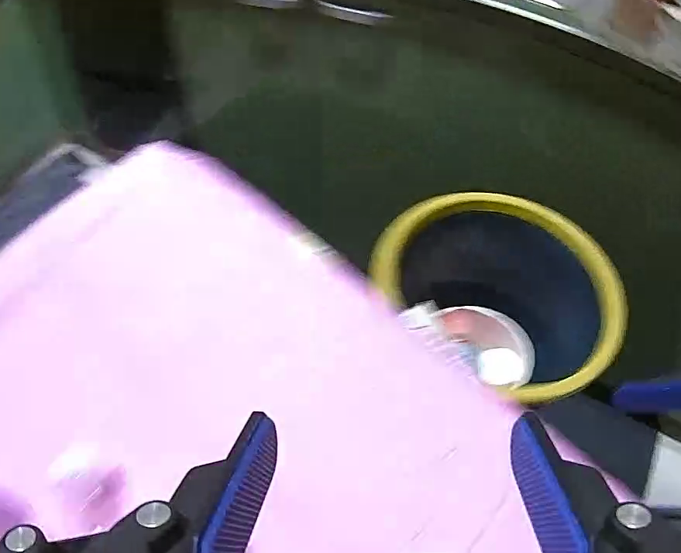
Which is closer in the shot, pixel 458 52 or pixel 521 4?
pixel 521 4

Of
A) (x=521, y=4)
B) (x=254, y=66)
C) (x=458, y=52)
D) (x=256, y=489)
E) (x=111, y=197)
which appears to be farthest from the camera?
(x=254, y=66)

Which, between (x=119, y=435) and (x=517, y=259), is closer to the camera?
(x=119, y=435)

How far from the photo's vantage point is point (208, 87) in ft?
3.297

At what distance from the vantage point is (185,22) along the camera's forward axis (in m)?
0.889

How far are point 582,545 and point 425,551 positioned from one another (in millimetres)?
193

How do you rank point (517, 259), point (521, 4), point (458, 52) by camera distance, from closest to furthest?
point (517, 259) → point (521, 4) → point (458, 52)

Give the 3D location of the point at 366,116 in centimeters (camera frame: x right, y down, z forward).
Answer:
(4.1, -28.8, 82.5)

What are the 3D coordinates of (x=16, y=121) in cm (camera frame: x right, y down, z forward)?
(-121.6, -58.7, 140.6)

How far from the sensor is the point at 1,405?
10.98 inches

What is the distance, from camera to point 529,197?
0.745 m

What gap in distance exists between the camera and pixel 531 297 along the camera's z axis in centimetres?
50.7

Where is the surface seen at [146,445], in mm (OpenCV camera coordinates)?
(-125, 104, 271)

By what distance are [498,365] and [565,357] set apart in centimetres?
8.4

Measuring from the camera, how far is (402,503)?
0.821 feet

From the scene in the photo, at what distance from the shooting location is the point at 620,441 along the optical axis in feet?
3.075

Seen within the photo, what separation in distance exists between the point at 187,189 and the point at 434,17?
450mm

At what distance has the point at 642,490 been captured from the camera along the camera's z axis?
0.855m

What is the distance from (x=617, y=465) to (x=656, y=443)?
13.8cm

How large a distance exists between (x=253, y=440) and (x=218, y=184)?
0.332 metres

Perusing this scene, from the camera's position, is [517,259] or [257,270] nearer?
[257,270]

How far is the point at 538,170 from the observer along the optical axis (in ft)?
2.279

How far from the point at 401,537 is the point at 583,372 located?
20.7 cm
